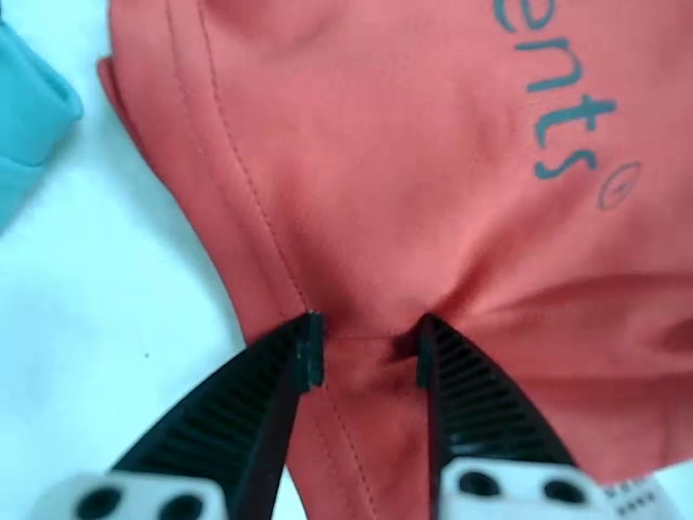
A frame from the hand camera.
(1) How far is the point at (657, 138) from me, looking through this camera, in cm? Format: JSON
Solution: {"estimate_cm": 13.7}
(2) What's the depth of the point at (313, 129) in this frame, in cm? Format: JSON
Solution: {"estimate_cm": 12.1}
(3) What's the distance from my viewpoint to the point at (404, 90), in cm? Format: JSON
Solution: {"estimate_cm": 12.5}
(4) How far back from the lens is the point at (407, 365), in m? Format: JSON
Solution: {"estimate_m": 0.139}
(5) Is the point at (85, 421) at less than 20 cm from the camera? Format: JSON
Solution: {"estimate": true}
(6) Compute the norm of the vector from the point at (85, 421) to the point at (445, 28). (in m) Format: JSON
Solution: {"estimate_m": 0.144}
